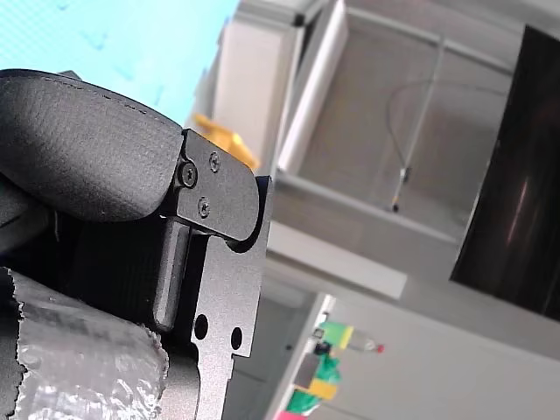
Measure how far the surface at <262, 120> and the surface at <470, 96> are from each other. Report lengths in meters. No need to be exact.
Approximately 0.6 m.
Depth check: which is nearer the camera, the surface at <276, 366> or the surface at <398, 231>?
The surface at <276, 366> is the nearer one.
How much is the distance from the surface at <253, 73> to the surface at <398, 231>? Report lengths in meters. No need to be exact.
Straight line: 0.6 m.
